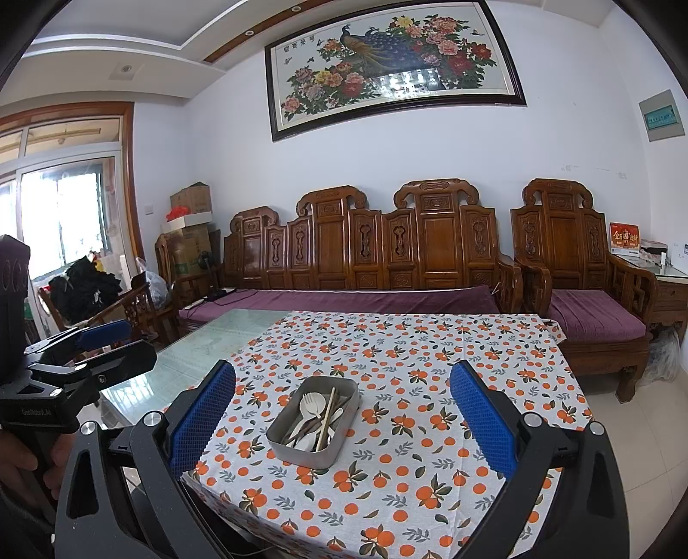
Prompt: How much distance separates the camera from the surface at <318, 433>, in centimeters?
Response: The camera is 44.7 centimeters from the surface at <318, 433>.

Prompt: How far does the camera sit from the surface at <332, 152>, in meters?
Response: Roughly 1.659 meters from the viewpoint.

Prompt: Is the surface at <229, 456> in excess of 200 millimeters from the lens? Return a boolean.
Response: True

